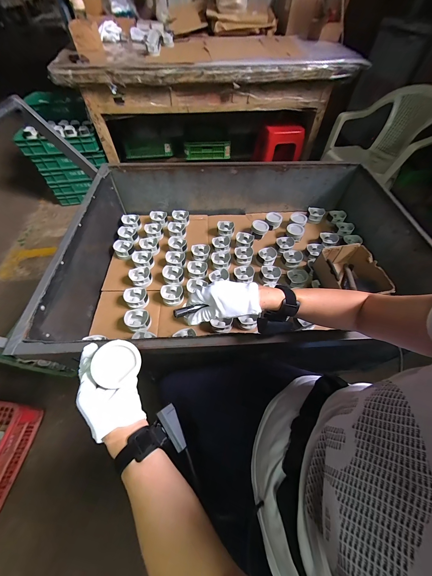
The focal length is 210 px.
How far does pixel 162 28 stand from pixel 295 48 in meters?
0.921

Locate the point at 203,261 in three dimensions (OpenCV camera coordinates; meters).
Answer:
(-0.050, -0.108, 0.860)

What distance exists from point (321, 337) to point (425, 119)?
174.4 centimetres

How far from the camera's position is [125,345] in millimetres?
370

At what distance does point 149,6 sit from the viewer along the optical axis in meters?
1.367

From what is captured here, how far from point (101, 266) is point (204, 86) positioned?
1203 mm

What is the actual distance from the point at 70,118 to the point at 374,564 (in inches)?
86.72

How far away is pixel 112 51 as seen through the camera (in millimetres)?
1308

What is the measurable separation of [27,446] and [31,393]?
0.236 metres

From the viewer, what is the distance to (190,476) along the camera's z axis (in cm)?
31.1

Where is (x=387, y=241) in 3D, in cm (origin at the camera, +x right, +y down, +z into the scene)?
(62.2, -16.9, 77.6)

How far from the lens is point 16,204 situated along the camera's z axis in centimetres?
186.8

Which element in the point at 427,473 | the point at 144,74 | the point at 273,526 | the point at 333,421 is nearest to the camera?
the point at 427,473

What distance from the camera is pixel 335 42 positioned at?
1.414m

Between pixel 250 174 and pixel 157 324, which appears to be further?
pixel 250 174

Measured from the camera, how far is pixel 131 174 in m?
0.873

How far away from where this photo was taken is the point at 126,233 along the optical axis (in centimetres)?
91.3

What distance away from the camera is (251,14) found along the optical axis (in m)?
1.430

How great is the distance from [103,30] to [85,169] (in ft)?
3.844

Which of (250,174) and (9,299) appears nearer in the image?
(250,174)

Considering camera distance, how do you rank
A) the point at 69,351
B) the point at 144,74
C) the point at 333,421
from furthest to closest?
the point at 144,74 → the point at 69,351 → the point at 333,421

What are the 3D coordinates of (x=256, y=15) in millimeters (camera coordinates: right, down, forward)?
(268, -1812, 1419)

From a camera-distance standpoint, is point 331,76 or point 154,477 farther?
point 331,76
